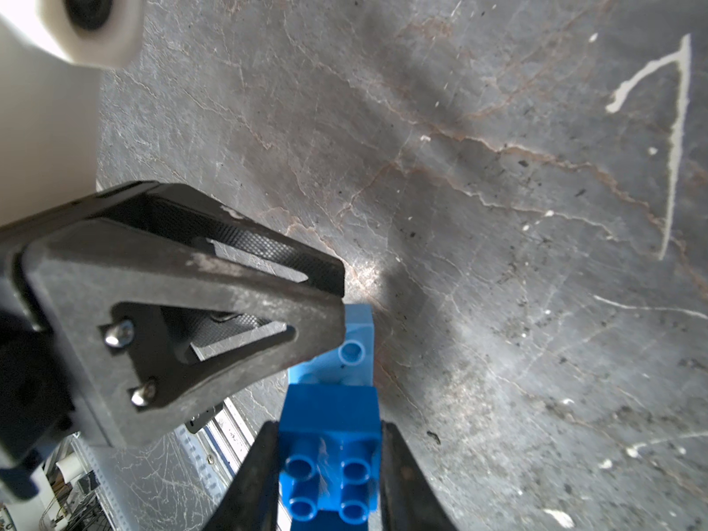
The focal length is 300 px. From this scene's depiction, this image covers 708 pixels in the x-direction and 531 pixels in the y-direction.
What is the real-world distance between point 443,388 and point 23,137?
0.196 meters

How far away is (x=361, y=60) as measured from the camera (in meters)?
0.154

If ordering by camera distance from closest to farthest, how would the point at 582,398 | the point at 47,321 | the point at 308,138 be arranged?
the point at 47,321 → the point at 582,398 → the point at 308,138

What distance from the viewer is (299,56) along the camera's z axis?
0.168 meters

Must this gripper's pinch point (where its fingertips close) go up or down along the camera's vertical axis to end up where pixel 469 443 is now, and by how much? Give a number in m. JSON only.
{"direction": "down", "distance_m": 0.042}

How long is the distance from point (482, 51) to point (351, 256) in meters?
0.110

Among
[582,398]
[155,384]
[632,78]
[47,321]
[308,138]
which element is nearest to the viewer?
[47,321]

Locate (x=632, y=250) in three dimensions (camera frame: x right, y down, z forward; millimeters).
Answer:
(108, -5, 123)

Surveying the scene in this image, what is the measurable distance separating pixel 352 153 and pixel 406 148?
31 mm

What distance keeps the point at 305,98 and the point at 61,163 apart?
0.399 feet

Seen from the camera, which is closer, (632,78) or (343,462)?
(343,462)

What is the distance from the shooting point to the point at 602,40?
0.373ft

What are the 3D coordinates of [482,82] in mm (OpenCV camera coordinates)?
(55, -74, 132)

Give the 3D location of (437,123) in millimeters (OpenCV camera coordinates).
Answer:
(39, -63, 144)

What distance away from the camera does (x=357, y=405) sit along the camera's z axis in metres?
0.101

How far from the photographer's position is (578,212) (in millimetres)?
127

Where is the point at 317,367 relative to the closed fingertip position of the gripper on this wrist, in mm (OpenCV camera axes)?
(-9, -14, 18)

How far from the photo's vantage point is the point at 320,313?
91 millimetres

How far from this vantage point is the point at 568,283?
134 millimetres

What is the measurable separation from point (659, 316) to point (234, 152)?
23.9 centimetres

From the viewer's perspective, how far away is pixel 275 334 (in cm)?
9.8

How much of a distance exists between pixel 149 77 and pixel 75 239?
23.2 cm

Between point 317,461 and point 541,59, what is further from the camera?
point 541,59

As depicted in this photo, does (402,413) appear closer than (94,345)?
No

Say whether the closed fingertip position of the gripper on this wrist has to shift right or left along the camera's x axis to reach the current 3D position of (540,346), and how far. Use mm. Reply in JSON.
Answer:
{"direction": "right", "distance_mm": 92}

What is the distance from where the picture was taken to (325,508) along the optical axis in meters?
0.096

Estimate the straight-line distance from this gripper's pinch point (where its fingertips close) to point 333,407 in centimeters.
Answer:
0.8
